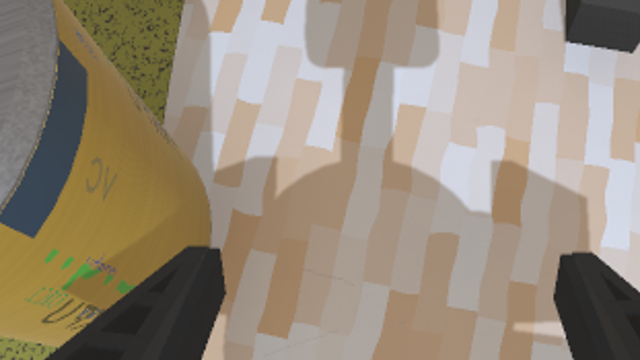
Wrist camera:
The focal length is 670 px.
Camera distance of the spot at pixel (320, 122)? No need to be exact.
0.21 metres
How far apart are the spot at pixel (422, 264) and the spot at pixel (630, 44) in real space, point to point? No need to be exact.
0.10 metres
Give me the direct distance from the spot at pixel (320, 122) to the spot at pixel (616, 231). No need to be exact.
0.10 metres
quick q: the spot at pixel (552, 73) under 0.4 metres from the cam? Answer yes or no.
yes
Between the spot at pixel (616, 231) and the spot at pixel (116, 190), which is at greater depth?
the spot at pixel (616, 231)
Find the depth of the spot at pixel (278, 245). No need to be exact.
0.20 metres
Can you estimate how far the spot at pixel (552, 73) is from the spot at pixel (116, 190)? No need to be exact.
0.15 metres
